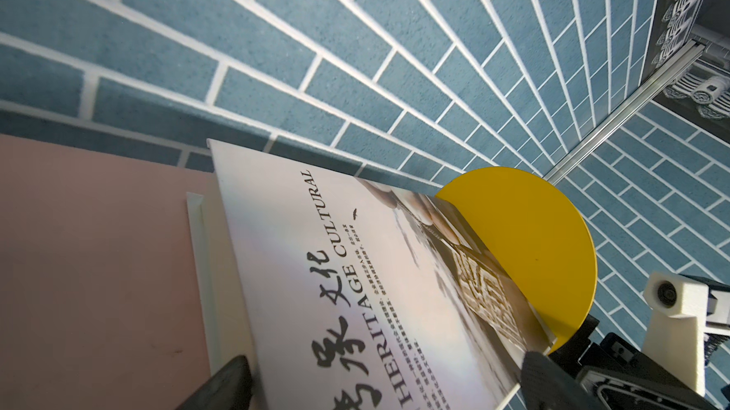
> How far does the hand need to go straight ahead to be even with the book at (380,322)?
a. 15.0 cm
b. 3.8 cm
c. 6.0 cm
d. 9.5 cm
b
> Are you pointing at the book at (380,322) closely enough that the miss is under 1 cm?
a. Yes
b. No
b
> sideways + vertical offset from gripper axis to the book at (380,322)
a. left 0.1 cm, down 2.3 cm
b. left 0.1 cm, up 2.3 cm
a
